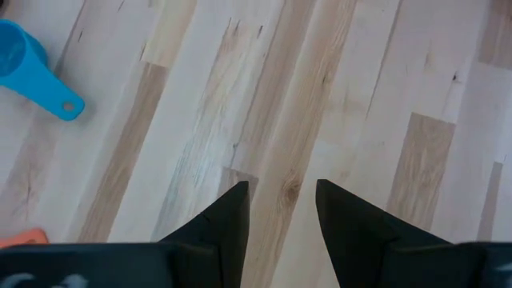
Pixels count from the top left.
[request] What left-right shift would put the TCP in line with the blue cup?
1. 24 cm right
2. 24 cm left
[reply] 2. 24 cm left
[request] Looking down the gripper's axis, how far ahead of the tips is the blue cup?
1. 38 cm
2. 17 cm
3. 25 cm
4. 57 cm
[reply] 2. 17 cm
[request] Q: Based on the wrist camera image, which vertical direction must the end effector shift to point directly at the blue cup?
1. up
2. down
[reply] 1. up
